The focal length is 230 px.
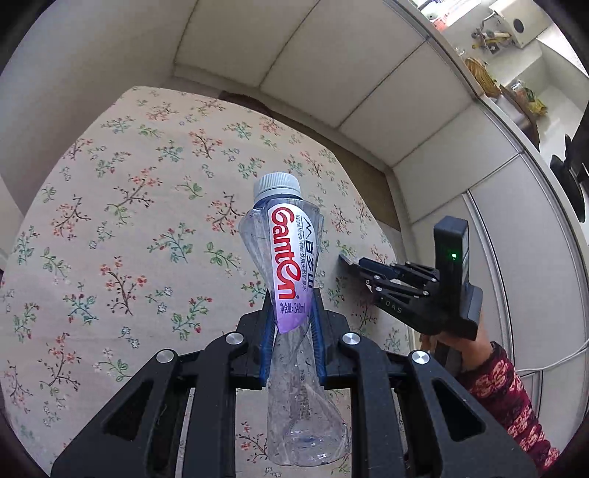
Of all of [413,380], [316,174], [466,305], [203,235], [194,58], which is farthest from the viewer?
[194,58]

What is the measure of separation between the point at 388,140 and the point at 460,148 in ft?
1.193

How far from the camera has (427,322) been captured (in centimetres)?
17.6

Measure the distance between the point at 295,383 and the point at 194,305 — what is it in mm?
158

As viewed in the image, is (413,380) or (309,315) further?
(309,315)

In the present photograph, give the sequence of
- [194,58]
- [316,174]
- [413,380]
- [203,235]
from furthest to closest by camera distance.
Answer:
[194,58] > [316,174] > [203,235] > [413,380]

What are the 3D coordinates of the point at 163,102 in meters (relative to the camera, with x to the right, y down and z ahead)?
(-0.219, -0.232, 0.282)

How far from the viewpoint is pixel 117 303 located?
0.161 meters

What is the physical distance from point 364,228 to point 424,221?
624mm

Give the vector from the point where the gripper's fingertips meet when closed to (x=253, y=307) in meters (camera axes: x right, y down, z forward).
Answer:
(-0.045, 0.038, 0.109)

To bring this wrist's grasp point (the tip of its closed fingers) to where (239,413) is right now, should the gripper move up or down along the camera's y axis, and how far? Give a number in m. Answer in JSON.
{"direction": "down", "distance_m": 0.140}

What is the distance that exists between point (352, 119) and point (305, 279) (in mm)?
997

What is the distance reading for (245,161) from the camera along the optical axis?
1.024 ft

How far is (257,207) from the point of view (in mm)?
136

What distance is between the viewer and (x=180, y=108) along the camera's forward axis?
0.292 m

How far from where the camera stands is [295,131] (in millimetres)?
418

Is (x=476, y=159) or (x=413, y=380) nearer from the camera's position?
(x=413, y=380)

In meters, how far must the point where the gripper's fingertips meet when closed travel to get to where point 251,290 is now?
0.127

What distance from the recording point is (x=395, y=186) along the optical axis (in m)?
1.102

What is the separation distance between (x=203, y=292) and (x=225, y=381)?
178 millimetres

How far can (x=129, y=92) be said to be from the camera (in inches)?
10.07

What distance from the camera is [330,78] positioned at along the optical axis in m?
0.721

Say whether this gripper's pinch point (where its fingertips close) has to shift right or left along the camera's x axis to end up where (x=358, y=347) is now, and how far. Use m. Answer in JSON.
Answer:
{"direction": "right", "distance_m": 0.023}

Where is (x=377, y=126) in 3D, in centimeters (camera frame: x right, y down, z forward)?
(38.2, -52.5, 90.4)

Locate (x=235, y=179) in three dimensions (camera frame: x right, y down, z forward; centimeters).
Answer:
(-7.9, -8.2, 29.1)

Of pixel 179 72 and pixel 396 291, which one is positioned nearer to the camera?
pixel 396 291

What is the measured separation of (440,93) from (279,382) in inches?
44.48
